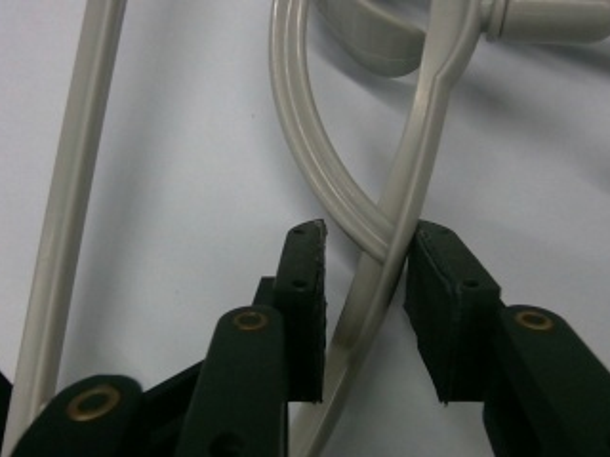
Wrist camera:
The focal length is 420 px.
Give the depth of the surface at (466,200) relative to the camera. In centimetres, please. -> 11.8
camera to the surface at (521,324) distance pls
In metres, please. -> 0.065
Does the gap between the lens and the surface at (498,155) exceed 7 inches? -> No.
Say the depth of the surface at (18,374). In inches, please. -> 4.2
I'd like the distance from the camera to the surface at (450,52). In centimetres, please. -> 8.6
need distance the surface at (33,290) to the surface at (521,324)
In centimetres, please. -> 11.1
